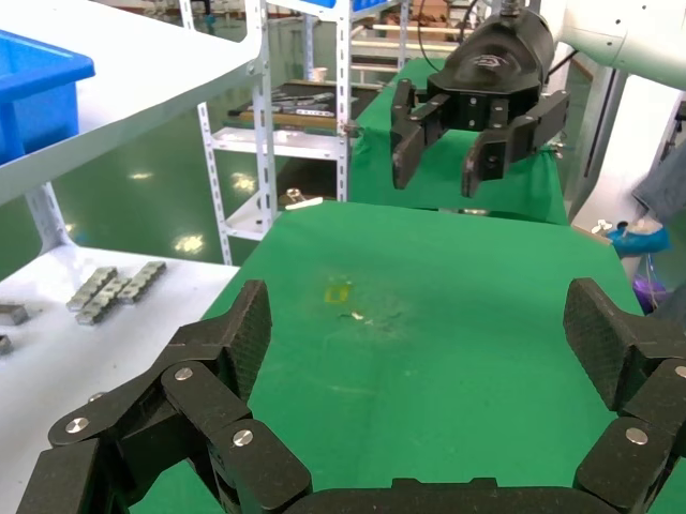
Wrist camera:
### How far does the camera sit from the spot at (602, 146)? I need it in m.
1.96 m.

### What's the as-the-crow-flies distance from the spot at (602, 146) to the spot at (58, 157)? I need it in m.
2.13 m.

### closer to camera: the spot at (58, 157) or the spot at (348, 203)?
The spot at (58, 157).

